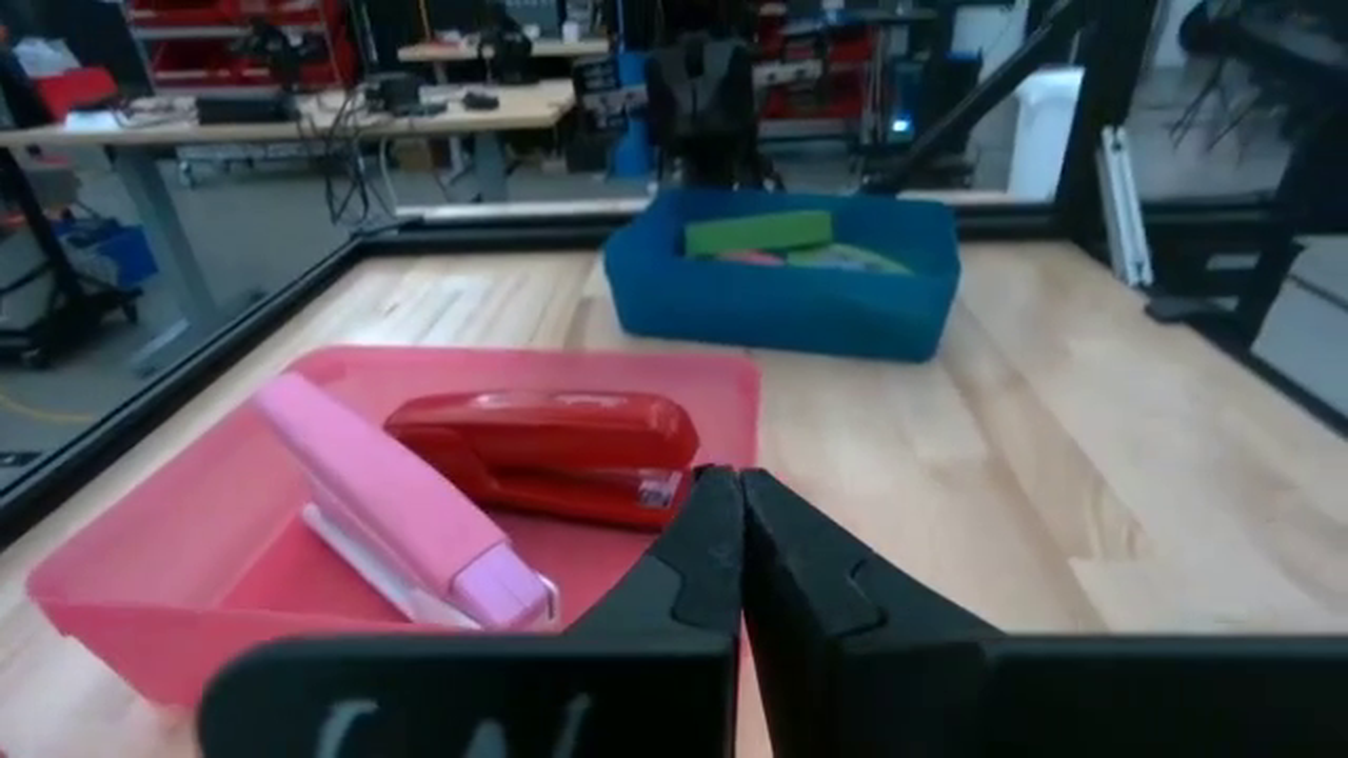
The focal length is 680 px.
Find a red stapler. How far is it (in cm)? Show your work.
Location: (559, 453)
Edges: (532, 510), (547, 393)
Span in the image = √((547 - 532)² + (510 - 393)²) = 118 px
Real span ≈ 6.0 cm
Depth = focal length × real span / span in the image = 680 × 6.0 / 118 = 34.6 cm
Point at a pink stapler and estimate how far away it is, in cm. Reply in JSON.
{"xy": [390, 514], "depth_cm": 26.4}
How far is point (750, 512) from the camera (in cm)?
8.8
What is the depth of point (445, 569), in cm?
25.1
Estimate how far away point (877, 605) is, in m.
0.063
